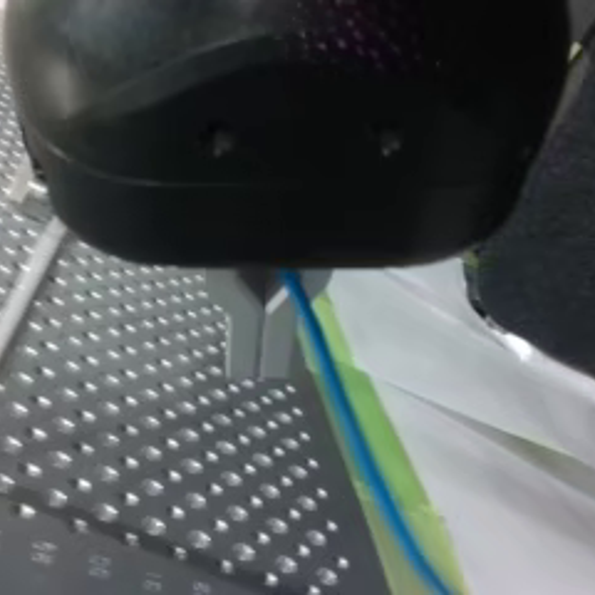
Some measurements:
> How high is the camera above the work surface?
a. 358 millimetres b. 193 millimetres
b
